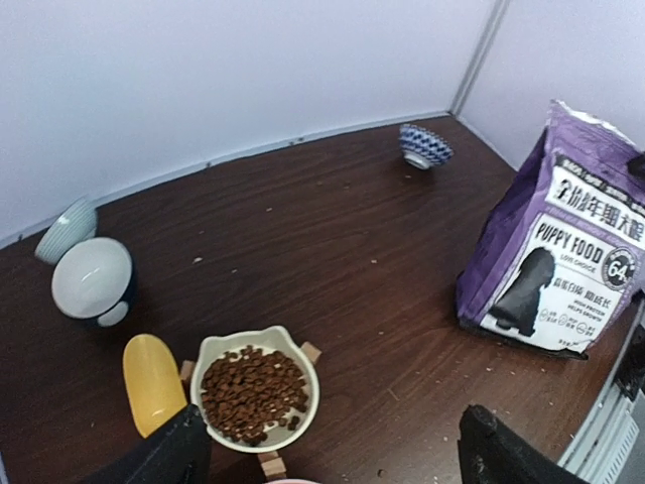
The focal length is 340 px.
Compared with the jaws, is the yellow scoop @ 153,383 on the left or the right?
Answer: Left
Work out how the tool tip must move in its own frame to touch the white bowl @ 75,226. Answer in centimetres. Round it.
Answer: 33 cm to the left; 3 cm down; 26 cm forward
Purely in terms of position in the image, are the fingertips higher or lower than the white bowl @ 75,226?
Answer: Lower
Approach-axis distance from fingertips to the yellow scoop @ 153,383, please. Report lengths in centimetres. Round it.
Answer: 15 cm
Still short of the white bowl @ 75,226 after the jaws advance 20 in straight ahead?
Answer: No
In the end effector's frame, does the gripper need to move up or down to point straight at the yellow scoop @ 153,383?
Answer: Down
